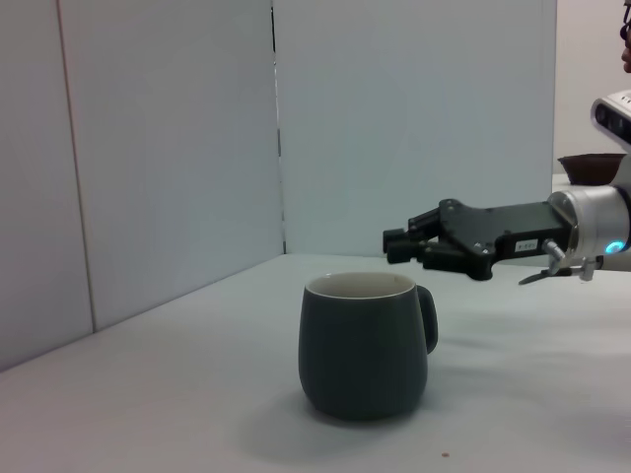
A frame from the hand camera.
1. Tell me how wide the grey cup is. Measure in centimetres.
9.1 cm.
